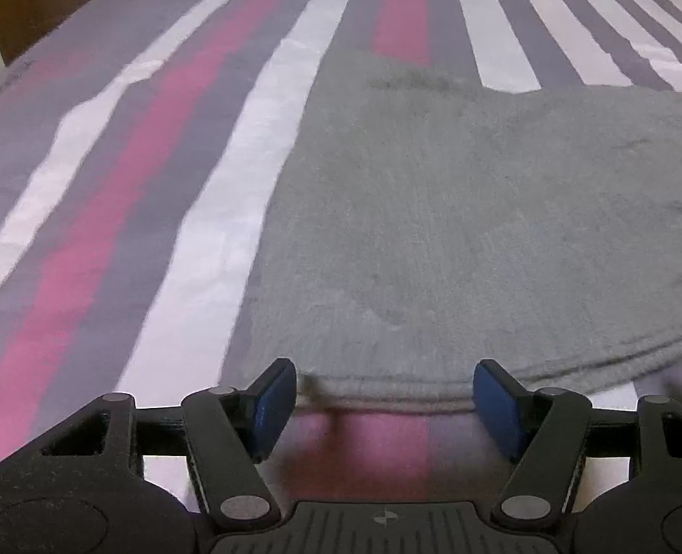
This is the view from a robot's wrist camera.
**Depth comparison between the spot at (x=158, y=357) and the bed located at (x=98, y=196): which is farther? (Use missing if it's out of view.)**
The bed located at (x=98, y=196)

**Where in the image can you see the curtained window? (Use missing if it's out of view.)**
missing

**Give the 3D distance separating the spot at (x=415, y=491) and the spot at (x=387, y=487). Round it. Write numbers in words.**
One centimetre

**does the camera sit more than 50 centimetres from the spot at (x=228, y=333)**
No

